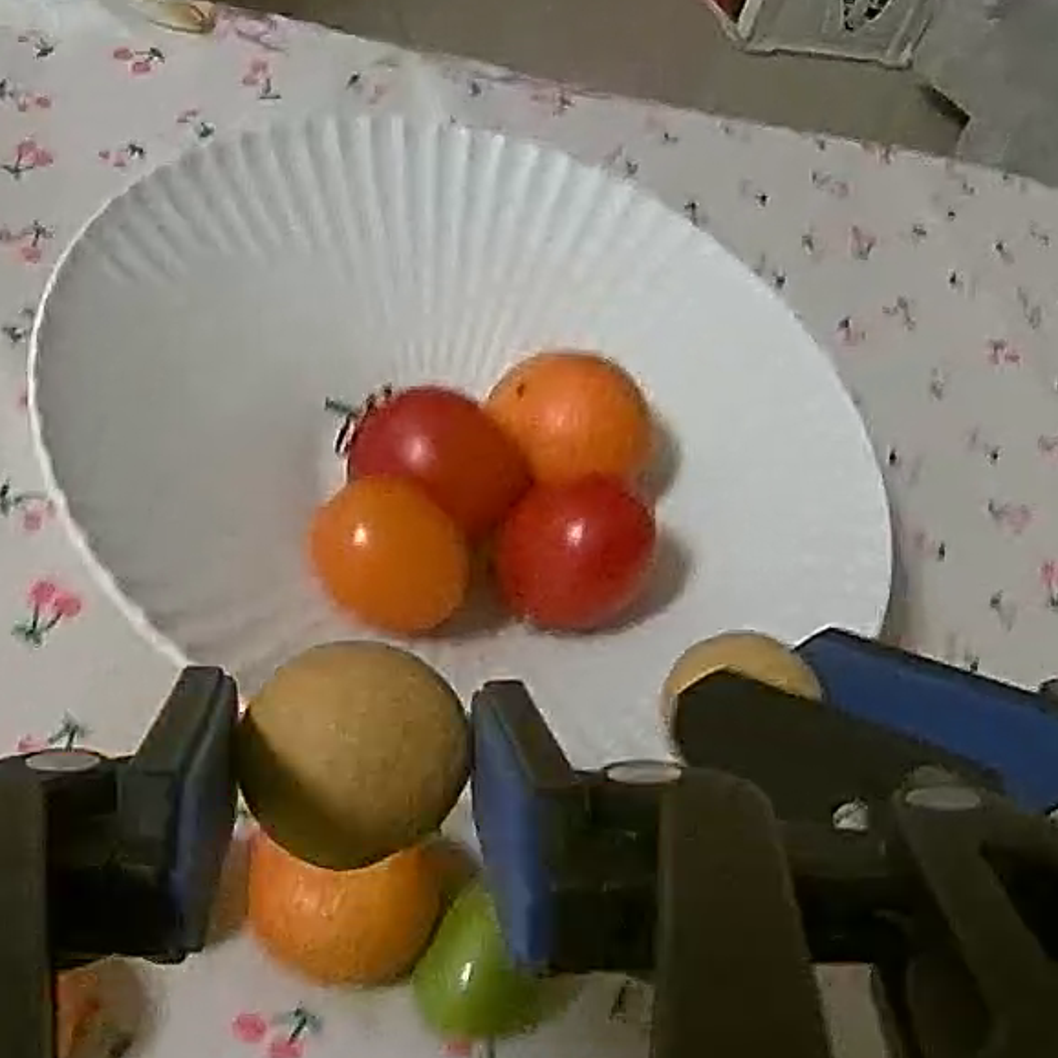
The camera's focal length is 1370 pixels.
required jaw opening for the orange tomato at pixel (387, 550)	3.6 cm
the red tomato at pixel (570, 550) width	3.5 cm
depth of the tan-yellow round fruit at pixel (356, 747)	13.7 cm
closer to camera (the orange tomato at pixel (387, 550) vs the white ribbed plate)	the orange tomato
